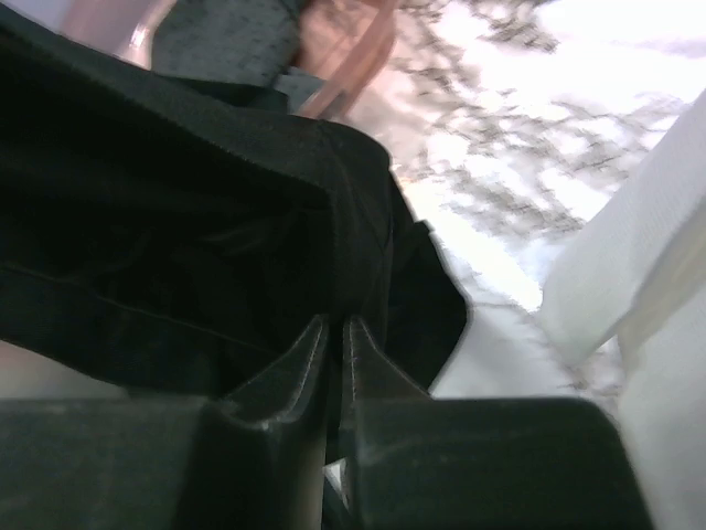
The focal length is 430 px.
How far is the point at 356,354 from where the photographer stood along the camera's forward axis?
0.104m

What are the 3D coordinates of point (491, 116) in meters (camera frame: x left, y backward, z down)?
(-0.117, -0.371, -0.130)

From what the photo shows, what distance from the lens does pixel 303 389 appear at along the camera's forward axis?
0.084 m

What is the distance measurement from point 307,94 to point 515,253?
224 mm

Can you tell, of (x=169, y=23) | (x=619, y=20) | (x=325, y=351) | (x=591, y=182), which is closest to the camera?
(x=325, y=351)

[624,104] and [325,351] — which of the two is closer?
[325,351]

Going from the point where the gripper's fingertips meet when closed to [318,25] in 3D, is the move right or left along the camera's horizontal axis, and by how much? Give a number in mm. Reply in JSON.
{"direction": "left", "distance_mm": 36}

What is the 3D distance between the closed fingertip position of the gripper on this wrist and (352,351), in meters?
0.044

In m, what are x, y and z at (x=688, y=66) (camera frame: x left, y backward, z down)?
(-0.245, -0.316, -0.148)

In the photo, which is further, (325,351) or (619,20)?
(619,20)

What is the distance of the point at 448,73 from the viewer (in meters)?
0.401

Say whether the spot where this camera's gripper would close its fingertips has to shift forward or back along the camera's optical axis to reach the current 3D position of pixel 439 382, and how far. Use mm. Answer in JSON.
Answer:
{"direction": "forward", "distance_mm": 182}

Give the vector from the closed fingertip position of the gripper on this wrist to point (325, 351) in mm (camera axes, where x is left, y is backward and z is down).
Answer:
(1, 40, 1)

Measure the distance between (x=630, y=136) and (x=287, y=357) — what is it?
331mm

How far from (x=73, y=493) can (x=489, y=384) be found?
0.318 meters

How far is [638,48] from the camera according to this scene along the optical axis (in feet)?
1.096

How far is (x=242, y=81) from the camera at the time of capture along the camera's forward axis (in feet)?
1.330

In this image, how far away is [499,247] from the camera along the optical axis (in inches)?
13.36

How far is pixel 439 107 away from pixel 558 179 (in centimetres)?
12.8

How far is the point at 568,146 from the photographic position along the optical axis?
1.106 feet

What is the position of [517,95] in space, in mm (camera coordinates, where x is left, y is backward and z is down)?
(-138, -366, -146)

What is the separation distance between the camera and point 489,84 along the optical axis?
0.380 m

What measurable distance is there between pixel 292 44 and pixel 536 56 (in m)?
0.239

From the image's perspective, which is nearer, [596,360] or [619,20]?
[596,360]

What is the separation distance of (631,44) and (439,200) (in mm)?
190

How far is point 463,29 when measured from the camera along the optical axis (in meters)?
0.407

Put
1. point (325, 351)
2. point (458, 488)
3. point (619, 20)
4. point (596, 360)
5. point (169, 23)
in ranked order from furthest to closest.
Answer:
point (169, 23) > point (619, 20) > point (596, 360) > point (325, 351) > point (458, 488)
